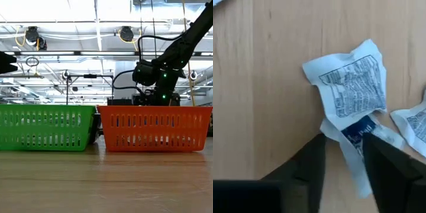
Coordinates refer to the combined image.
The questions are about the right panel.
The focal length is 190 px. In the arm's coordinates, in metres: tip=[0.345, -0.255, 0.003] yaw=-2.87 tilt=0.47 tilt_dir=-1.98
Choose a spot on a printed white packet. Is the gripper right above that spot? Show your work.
Printed white packet: at (352, 86)
Going straight down, the gripper lands at: (342, 139)
Gap right in the picture ~ 0.004 m
Gap up in the picture ~ 0.030 m
Picture right, in the arm's axes = (cos(yaw), sin(yaw)) = (cos(-2.87), sin(-2.87)) = (-0.963, -0.268)
Picture up, in the arm's axes = (-sin(yaw), cos(yaw)) = (0.268, -0.963)
Move = gap right * picture right + gap up * picture up = 0.004 * (-0.963, -0.268) + 0.030 * (0.268, -0.963) = (0.004, -0.030) m
Goal = tip + move = (0.345, -0.255) + (0.004, -0.030) = (0.349, -0.285) m
Distance to move = sqrt(0.004**2 + (-0.030)**2) = 0.030 m
Lined up (within 0.02 m)? 0.030 >= 0.02, so no
